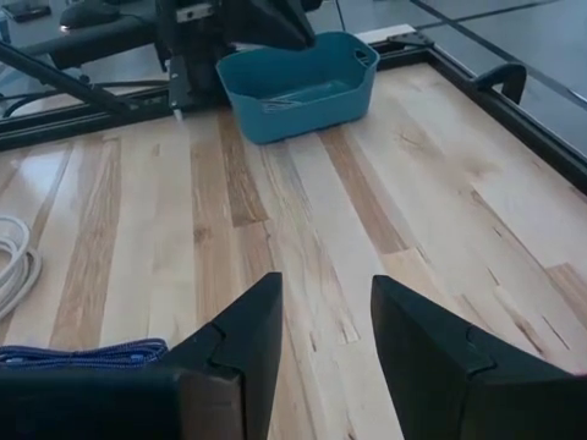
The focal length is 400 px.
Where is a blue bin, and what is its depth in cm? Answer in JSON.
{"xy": [299, 92], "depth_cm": 61.8}
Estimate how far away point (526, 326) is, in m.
0.30
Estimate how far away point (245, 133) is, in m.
0.54
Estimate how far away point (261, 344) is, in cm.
7.0
